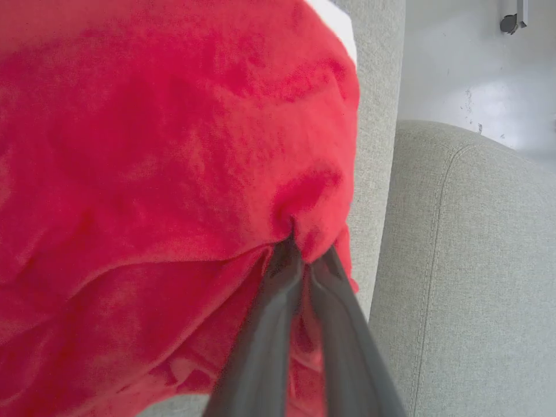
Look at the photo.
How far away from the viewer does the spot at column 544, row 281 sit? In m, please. 0.356 m
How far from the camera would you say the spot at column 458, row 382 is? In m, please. 0.281 m
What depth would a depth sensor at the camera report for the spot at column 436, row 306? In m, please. 0.275 m
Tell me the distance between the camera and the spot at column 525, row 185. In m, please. 0.335 m
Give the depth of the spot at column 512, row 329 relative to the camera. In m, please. 0.324 m
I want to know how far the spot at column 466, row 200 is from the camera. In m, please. 0.283 m
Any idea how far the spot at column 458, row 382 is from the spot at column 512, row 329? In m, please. 0.112 m
